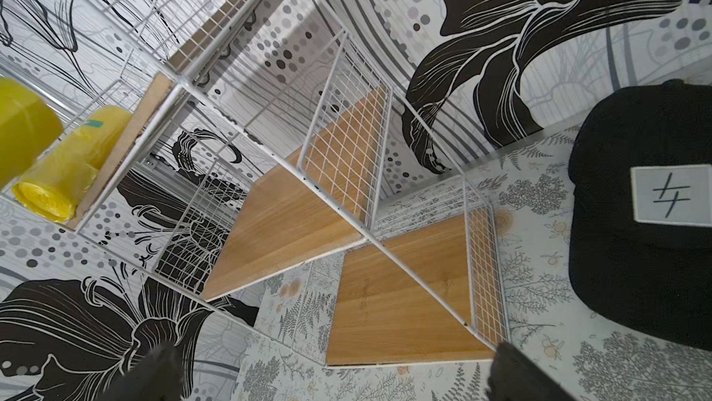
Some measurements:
How far forward along the gripper's axis does the black cap at pixel (672, 213) sit relative to the gripper's fingertips, in centimeters?
17.2 cm
Operator check: the black cap at pixel (672, 213) left or right of TCP?
Right
